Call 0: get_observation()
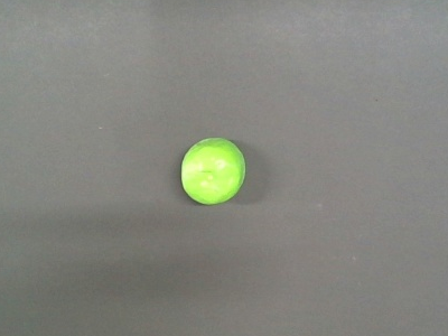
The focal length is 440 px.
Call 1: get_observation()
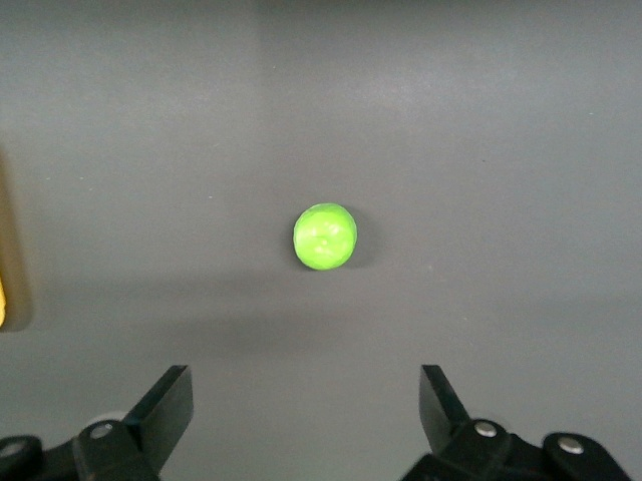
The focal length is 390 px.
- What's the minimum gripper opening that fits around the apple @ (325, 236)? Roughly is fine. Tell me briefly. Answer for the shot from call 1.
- I'd say 72 millimeters.
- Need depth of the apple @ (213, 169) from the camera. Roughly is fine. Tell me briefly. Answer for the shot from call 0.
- It's about 477 millimeters away.
